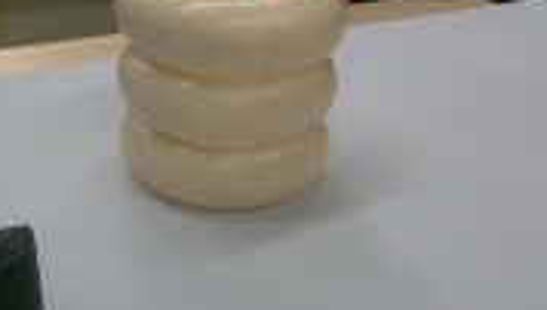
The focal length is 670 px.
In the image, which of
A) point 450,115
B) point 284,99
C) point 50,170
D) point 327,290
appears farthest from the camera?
point 450,115

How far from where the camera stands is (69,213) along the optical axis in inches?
11.89

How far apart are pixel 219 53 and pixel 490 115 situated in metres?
0.231

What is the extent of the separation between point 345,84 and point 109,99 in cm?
15.7

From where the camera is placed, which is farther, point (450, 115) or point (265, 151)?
point (450, 115)

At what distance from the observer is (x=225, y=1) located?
0.880 ft

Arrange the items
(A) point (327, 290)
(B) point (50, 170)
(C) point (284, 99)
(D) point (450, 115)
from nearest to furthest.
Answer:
(A) point (327, 290), (C) point (284, 99), (B) point (50, 170), (D) point (450, 115)

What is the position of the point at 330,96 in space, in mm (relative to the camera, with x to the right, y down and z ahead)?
(27, -27, 314)

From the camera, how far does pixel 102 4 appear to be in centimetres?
163.6

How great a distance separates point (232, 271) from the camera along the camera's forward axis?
274 mm

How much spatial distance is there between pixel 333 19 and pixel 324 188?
0.087 metres

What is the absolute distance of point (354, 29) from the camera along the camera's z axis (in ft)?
1.832

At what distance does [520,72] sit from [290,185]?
0.273 metres

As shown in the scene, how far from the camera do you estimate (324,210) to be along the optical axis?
31.9 cm

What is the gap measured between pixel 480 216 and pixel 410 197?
0.036 m

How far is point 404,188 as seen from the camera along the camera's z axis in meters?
0.342

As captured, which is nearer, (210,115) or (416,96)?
(210,115)

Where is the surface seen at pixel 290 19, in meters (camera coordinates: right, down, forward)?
(0.007, -0.054, 0.273)

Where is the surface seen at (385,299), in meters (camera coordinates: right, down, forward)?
(0.045, 0.059, 0.265)

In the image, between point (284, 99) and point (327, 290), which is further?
point (284, 99)

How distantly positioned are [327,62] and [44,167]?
14.8 centimetres

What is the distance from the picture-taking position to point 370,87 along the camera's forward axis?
454 mm

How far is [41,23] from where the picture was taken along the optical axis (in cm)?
156.6
